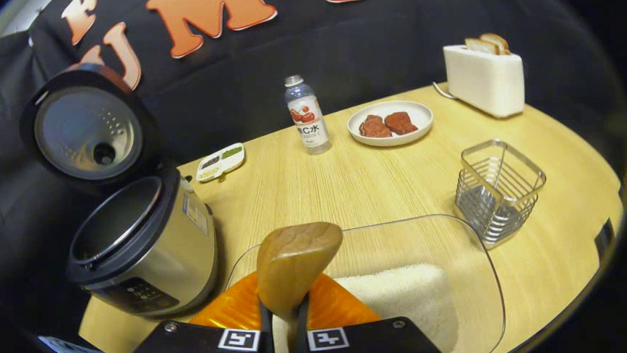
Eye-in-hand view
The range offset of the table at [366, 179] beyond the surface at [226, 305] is 12.5 in.
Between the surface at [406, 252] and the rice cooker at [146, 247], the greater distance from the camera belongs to the surface at [406, 252].
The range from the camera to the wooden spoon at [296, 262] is 3.3 in.
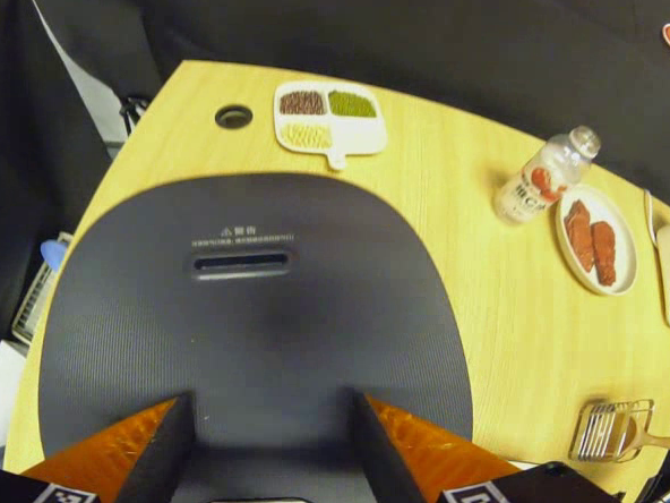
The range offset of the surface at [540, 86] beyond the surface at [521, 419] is 4.6 in.
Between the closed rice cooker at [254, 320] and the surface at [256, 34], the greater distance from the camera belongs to the surface at [256, 34].
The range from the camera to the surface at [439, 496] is 3.1 in.
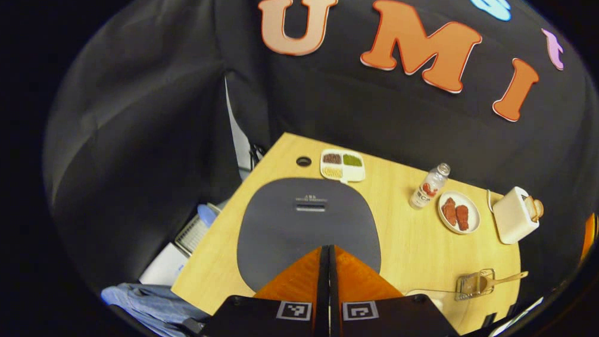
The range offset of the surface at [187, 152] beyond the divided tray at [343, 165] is 6.4 in.
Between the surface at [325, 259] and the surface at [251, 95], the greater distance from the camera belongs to the surface at [251, 95].
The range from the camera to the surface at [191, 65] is 24.0 in.
